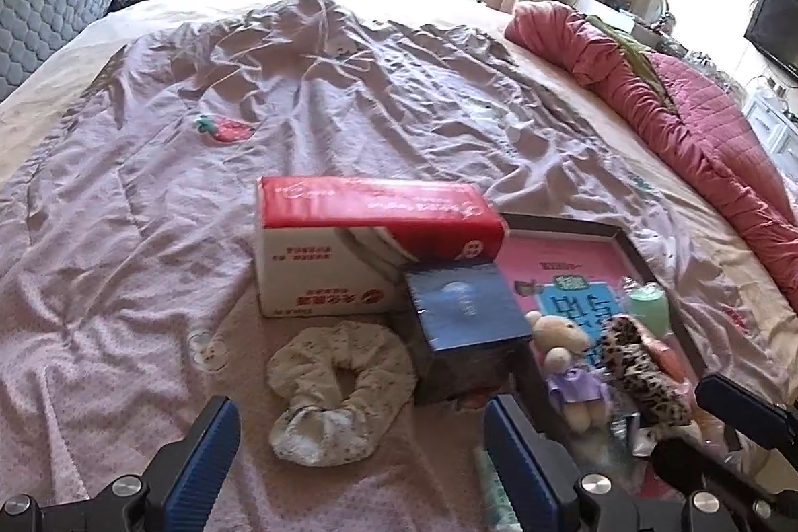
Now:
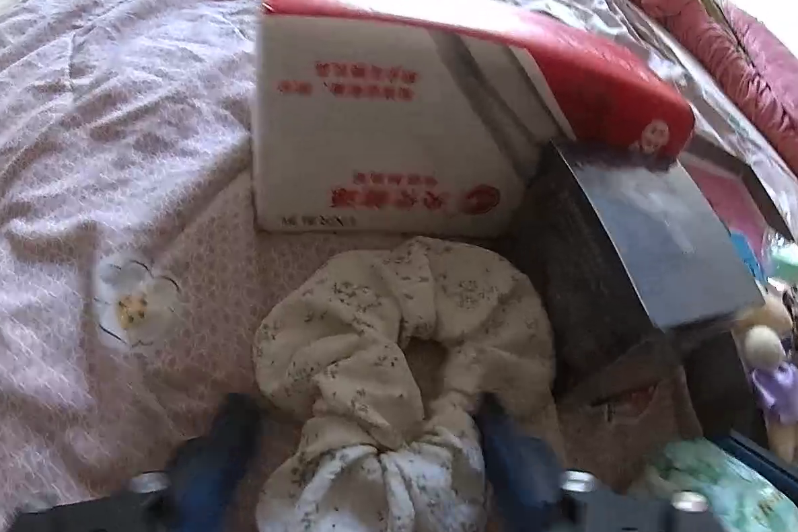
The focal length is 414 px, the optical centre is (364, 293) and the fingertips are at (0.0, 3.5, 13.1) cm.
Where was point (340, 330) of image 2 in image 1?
[306, 361]
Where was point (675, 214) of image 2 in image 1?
[472, 294]
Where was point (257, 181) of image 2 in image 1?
[262, 294]
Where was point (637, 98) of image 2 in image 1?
[456, 233]
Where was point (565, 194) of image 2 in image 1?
[409, 293]
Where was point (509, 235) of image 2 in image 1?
[392, 310]
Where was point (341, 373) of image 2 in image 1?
[306, 378]
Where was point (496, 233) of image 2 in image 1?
[385, 310]
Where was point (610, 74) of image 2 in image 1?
[435, 225]
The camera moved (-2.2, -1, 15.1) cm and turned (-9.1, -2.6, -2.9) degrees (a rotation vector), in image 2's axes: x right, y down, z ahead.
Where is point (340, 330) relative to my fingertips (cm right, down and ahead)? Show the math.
Same point in image 1: (306, 361)
Lens distortion: small
Corrected for the turn = (306, 361) rotated by (9.1, 2.6, 2.9) degrees = (324, 292)
Shift in y = 292 - 330 = -38 px
Pixels from centre = 292 - 293 = -1 px
Depth = (focal length * move down - pixels from centre * move ahead) / shift = (414 * (-1) - (-1) * 15.1) / (-38) = (-414 - (-15.1)) / (-38) = -398.9 / (-38) = 10.5 cm
Right of the camera = (x - centre x) * depth / focal length = (340 - 364) * 10.5 / 414 = -0.6 cm
Down from the camera = (y - centre y) * depth / focal length = (330 - 293) * 10.5 / 414 = 0.9 cm
From the fingertips = (right, down, depth) - fingertips = (-0.6, 0.9, 10.5) - (0.0, 3.5, 13.1) = (-0.6, -2.6, -2.6) cm
If I closed now, would that point be between the fingertips? no
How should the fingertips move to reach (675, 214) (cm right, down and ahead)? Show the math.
Same point in image 1: (472, 294)
Lens distortion: too large to triangulate
Estimated depth ≈ 11.1 cm
Right of the camera ≈ 10.7 cm
Down from the camera ≈ -2.7 cm
From the fingertips = (right, down, depth) - fingertips = (10.7, -2.7, 11.1) - (0.0, 3.5, 13.1) = (10.7, -6.2, -2.0) cm
If I closed now, would that point be between the fingertips? no
